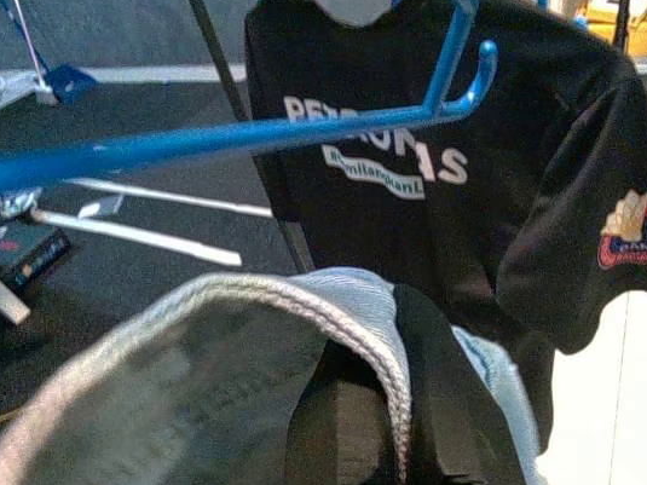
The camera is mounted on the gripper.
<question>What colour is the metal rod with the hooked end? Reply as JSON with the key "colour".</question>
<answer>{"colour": "blue"}</answer>
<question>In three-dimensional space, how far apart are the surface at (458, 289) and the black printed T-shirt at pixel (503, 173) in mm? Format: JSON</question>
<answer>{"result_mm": 153}</answer>
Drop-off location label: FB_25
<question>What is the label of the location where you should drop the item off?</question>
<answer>The drop-off location label is FB_25.</answer>
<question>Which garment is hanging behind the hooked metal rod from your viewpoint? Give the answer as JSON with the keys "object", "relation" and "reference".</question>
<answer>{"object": "T-shirt with printed lettering", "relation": "behind", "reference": "hooked metal rod"}</answer>
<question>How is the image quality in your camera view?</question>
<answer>The image is grainy and somewhat soft, with a very bright patch at the lower right.</answer>
